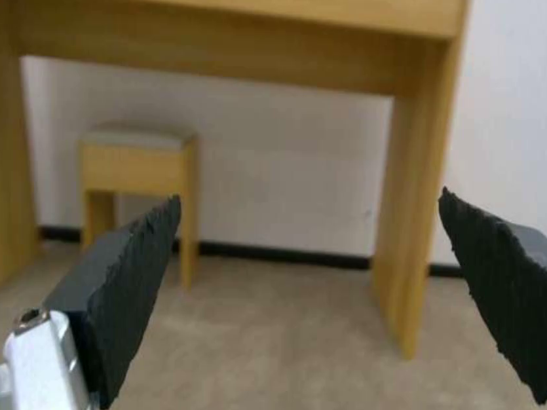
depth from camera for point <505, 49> 116.9 centimeters
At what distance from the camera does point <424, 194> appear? 84.3 centimeters
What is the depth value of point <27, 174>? 119.4 centimeters
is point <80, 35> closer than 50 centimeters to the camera nope
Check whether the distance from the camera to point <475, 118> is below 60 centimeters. nope
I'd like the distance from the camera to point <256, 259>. 138.0 centimeters
